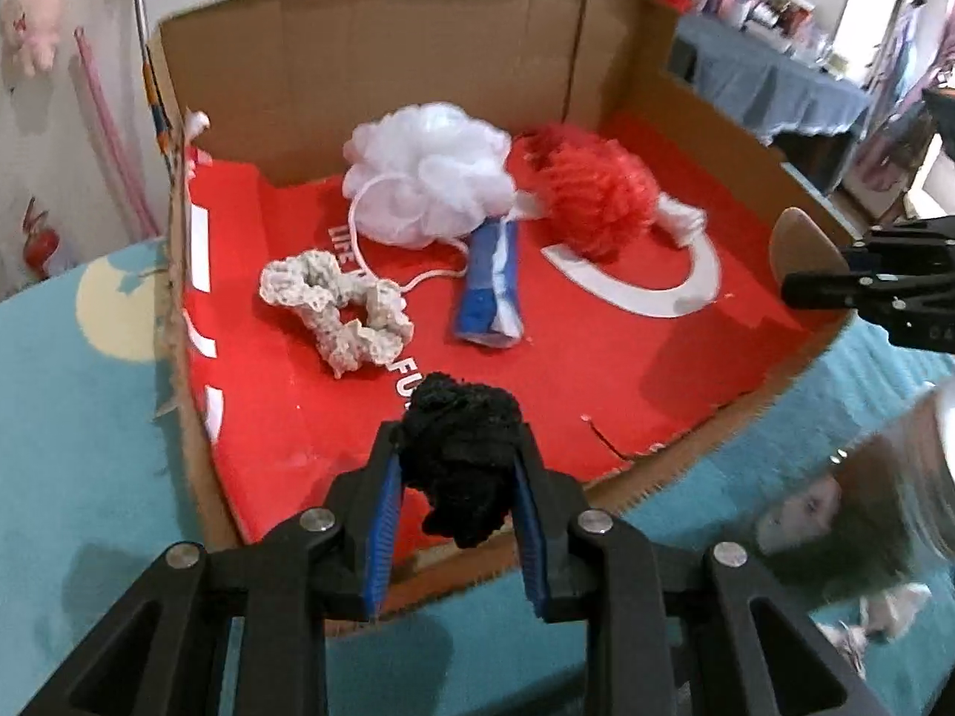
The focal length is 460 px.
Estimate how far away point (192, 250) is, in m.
0.19
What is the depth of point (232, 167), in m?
0.25
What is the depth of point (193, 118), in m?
0.20
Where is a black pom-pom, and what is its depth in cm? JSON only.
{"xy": [459, 430], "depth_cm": 11.0}
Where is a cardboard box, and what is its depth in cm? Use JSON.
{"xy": [286, 69], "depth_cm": 22.6}
